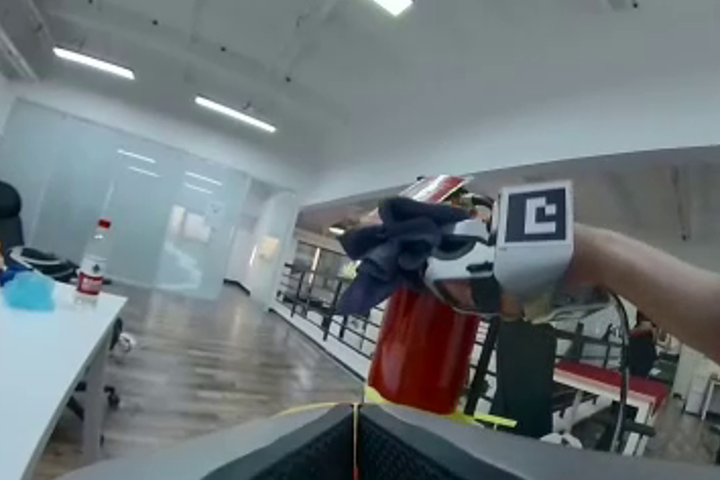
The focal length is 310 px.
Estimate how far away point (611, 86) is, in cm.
165.5
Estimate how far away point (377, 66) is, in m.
3.67
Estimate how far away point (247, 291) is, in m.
5.83
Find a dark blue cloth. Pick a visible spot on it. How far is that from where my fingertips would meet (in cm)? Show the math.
Where the fingertips would meet: pixel (375, 396), depth: about 11.0 cm
Dark blue cloth: pixel (395, 251), depth: about 30.1 cm
Ahead = object depth - fingertip depth = 30.1 - 11.0 = 19.1 cm
Right of the fingertips: about 3.3 cm
Down from the fingertips: about -5.8 cm
Total distance = sqrt(ahead^2 + right^2 + down^2) = sqrt(19.1^2 + 3.3^2 + (-5.8)^2) = 20.2 cm
